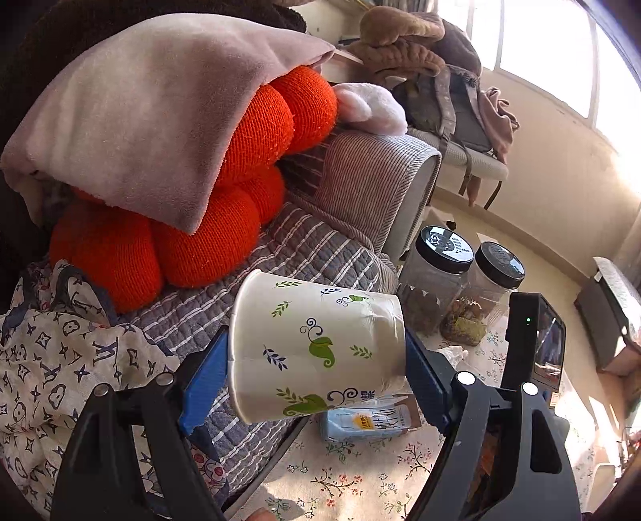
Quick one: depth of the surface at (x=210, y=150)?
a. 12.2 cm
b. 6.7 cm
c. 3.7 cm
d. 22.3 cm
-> a
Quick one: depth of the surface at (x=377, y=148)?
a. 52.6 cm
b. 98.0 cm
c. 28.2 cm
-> c
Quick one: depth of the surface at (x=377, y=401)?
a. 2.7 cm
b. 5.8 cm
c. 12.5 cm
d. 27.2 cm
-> d
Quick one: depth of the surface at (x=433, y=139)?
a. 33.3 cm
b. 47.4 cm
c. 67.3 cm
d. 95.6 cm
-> c
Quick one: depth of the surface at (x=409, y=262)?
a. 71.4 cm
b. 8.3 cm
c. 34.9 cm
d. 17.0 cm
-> c
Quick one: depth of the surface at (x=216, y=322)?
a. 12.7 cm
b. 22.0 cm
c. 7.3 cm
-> b
